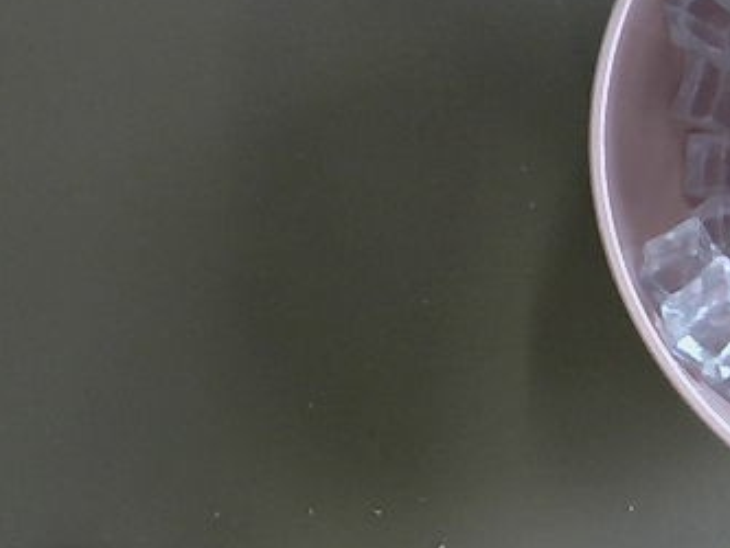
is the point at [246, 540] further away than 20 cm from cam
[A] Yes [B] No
A
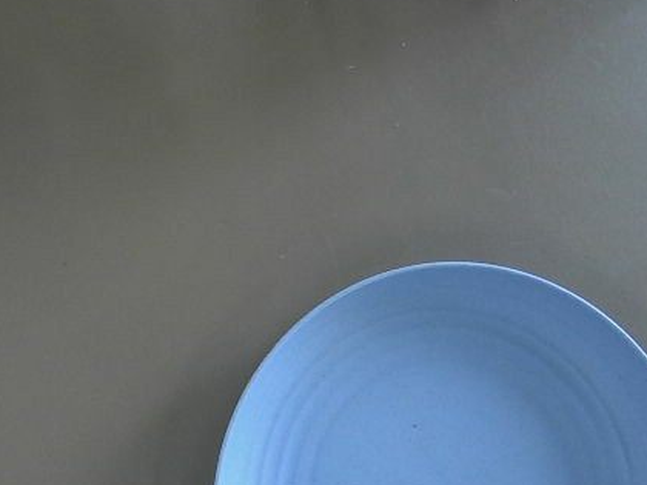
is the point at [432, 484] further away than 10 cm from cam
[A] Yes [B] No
A
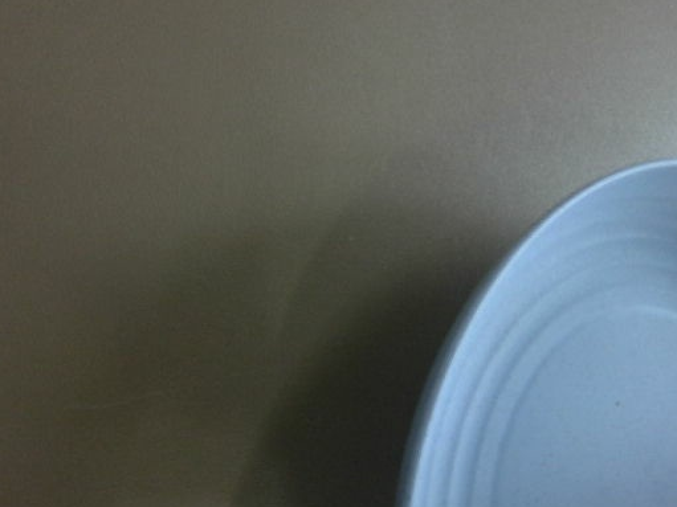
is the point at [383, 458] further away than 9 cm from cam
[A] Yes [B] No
A
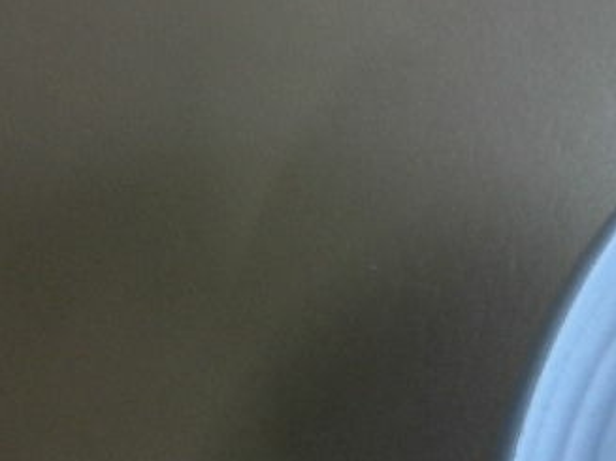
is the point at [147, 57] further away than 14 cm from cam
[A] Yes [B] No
A
